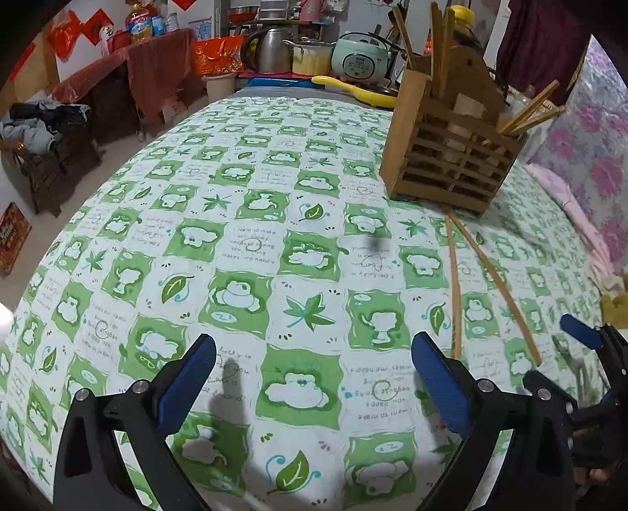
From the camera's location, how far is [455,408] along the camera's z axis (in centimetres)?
6.5

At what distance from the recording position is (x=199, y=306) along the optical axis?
0.456 ft

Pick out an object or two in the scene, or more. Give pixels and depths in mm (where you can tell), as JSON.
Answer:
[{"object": "rice cooker", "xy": [363, 57]}, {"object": "green-and-white patterned cloth", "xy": [275, 252], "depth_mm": 174}, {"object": "kettle", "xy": [271, 49]}]

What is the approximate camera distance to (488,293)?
0.180 metres

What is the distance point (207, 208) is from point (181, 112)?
6.574ft

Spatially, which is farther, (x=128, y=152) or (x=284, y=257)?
(x=128, y=152)

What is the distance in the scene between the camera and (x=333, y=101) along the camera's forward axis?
47.5cm

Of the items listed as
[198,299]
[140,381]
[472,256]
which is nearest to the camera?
[140,381]

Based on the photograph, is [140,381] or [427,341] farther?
[427,341]

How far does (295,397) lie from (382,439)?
54 millimetres

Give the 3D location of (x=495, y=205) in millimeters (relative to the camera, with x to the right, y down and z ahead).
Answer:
(278, -97, 287)

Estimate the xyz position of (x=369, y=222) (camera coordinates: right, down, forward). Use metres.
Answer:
(0.049, -0.040, 0.208)

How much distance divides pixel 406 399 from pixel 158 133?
1.957 meters

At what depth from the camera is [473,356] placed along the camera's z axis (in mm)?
141

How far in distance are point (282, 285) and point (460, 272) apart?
0.156 m

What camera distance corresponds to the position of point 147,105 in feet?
3.280

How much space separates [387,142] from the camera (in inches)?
9.70

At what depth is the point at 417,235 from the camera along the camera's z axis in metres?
0.208
